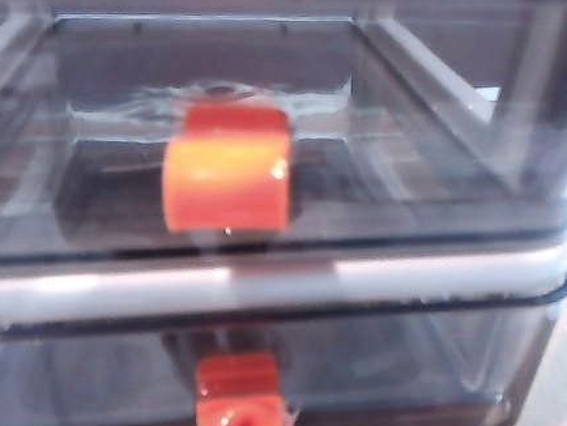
Give the depth of the surface at (140,230) relative to the camera.
Answer: 9.9 centimetres
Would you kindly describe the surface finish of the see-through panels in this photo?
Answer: The panels look smooth and glossy, with light reflecting off them.
If I drew a straight line from the surface at (456,424) to the spot @ (25,403), how long would it be?
Answer: 8.9 centimetres
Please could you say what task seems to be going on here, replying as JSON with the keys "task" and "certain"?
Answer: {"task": "possibly opening or closing a clear drawer by its handle", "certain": false}
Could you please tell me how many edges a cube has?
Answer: A cube has twelve edges.
Need depth of the surface at (456,424) from the camera.
Answer: 13.0 centimetres
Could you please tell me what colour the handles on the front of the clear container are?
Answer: The handles are a reddish orange.
Quick one: depth of the spot @ (25,403)?
Answer: 11.1 centimetres
